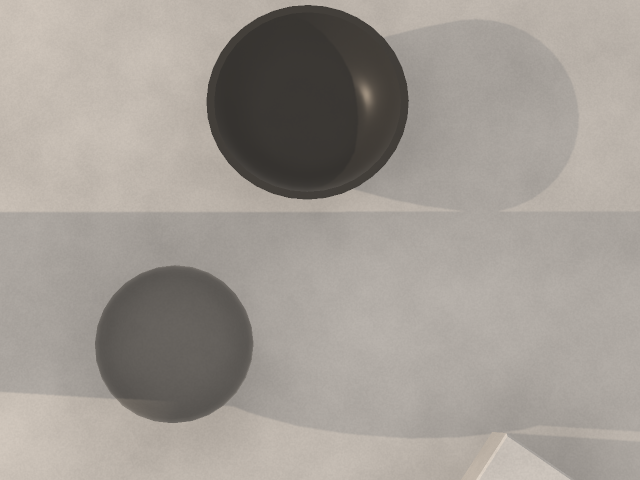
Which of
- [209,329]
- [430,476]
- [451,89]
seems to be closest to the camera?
[209,329]

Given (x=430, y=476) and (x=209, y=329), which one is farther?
(x=430, y=476)

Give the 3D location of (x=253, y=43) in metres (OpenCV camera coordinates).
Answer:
(-0.026, -0.077, 0.400)

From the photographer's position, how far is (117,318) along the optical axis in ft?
1.15

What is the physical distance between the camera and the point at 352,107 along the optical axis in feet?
1.35

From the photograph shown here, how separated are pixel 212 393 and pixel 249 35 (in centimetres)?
14.0

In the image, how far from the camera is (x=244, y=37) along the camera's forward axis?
0.40 meters

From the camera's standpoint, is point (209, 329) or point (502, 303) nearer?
point (209, 329)

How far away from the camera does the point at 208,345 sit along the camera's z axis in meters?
0.35

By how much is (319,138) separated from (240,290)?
0.224 ft

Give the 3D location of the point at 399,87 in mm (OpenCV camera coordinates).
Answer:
(30, -58, 391)

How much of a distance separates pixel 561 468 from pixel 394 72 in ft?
0.54

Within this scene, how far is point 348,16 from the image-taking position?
39.6 centimetres

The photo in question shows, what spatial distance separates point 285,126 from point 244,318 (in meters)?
0.09

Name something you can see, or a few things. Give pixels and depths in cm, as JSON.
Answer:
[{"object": "bowl", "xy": [307, 102], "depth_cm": 41.1}]

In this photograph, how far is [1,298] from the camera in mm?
402

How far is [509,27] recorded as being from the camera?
421 mm

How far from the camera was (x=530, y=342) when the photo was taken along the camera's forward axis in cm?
39.8
